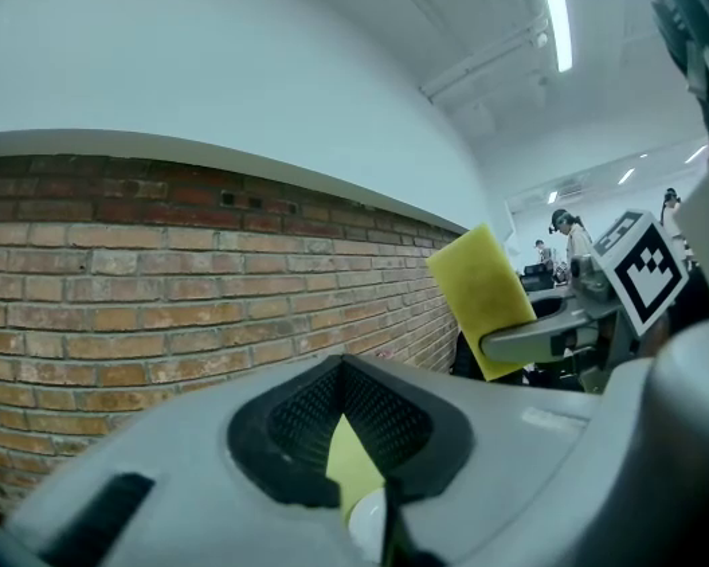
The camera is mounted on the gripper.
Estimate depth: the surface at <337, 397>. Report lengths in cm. Close to 10.5 cm.
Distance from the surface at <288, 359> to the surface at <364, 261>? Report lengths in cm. I'd say 44.1 cm.
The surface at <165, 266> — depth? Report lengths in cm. 33.5 cm.
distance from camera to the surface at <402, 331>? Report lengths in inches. It's roughly 35.4 in from the lens.
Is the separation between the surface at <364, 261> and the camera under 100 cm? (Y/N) Y
